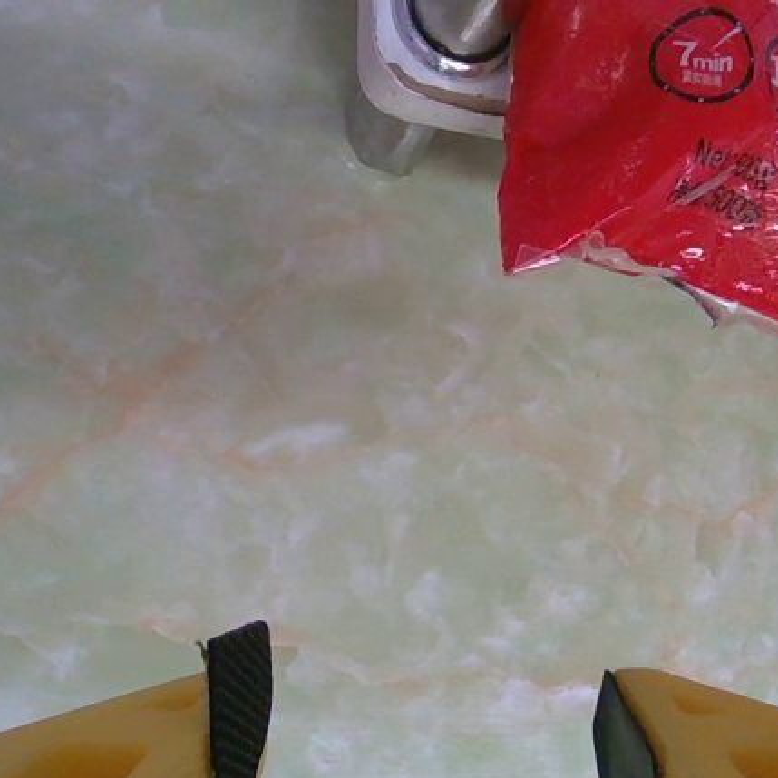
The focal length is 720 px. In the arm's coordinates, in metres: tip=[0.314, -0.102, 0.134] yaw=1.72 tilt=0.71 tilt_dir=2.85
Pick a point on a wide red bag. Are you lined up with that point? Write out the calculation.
Wide red bag: pixel (664, 118)
Spot straight below the gripper: (294, 583)
Gap right in the picture: about 0.053 m
Gap up in the picture: about 0.098 m
Picture right, in the arm's axes = (cos(yaw), sin(yaw)) = (cos(1.72), sin(1.72)) = (-0.149, 0.989)
Picture up, in the arm's axes = (-sin(yaw), cos(yaw)) = (-0.989, -0.149)
Move = gap right * picture right + gap up * picture up = 0.053 * (-0.149, 0.989) + 0.098 * (-0.989, -0.149) = (-0.105, 0.038) m
Goal = tip + move = (0.314, -0.102) + (-0.105, 0.038) = (0.209, -0.064) m
Length of the move = sqrt((-0.105)^2 + 0.038^2) = 0.112 m
Lined up (within 0.02 m)? 0.112 >= 0.02, so no
